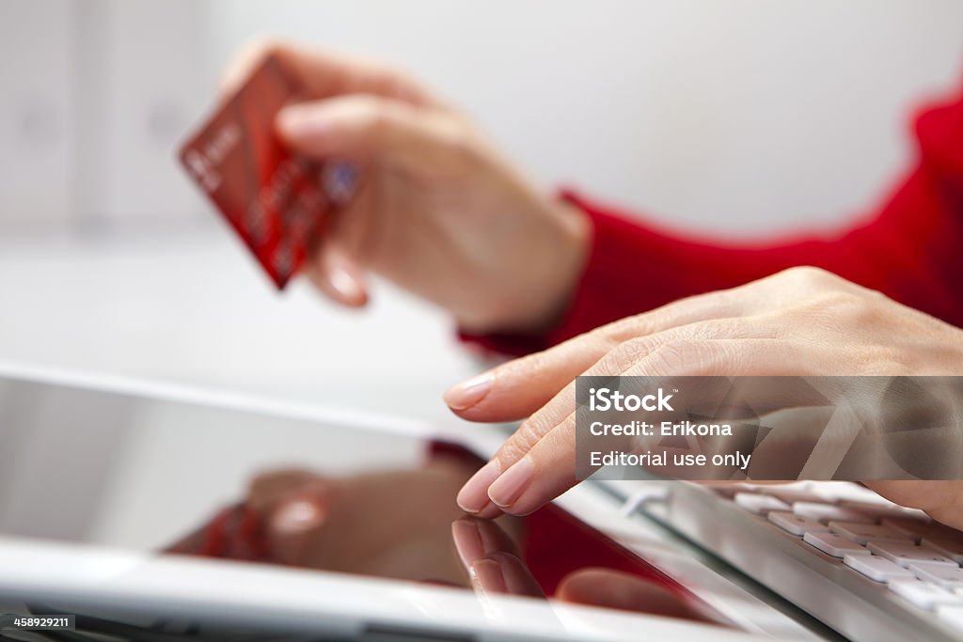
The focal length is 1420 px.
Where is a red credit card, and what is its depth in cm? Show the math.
Location: (260, 174)
Edges: (237, 91), (287, 282)
Span in the image = sqrt((287 - 237)^2 + (282 - 91)^2) = 197 px
Actual span ≈ 7.0 cm
Distance from the camera = focal length * actual span / span in the image = 1420 * 7.0 / 197 = 50.5 cm
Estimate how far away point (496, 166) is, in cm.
54.9
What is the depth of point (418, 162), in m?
0.535
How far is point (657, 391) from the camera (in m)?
0.335
